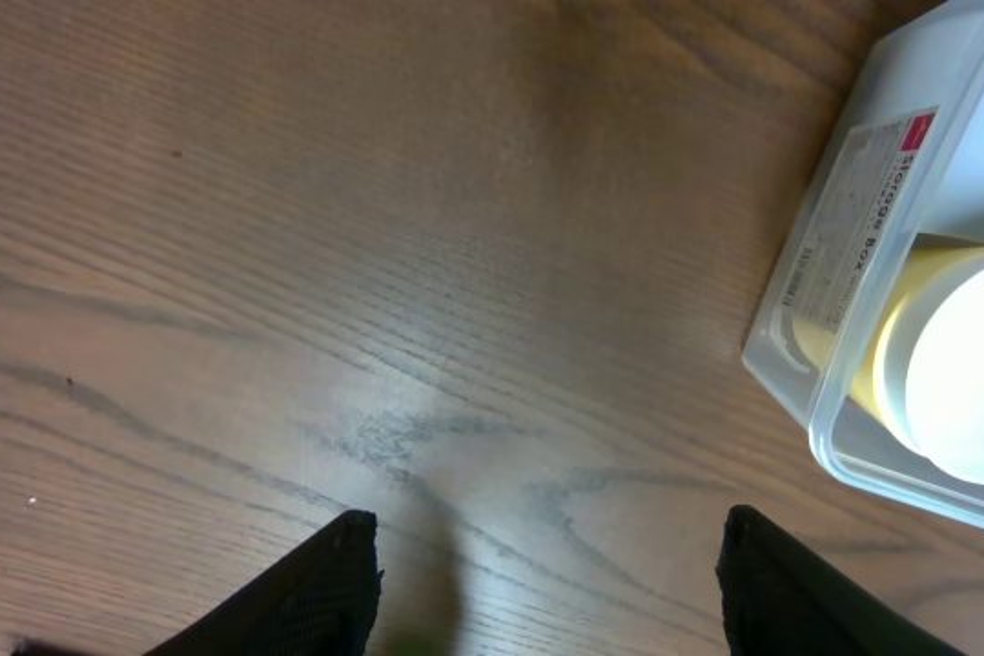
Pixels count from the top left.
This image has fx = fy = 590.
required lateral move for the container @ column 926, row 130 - Right
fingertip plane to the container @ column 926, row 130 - 13 centimeters
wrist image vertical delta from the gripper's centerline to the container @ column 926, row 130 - 5 centimeters up
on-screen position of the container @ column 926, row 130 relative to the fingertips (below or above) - Above
